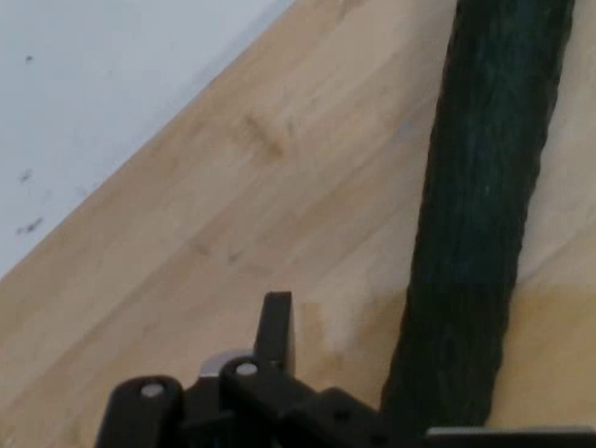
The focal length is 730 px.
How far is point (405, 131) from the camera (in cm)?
29.4
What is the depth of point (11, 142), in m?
0.347
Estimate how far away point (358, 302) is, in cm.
29.1
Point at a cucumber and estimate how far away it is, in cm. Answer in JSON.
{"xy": [510, 34], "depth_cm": 25.1}
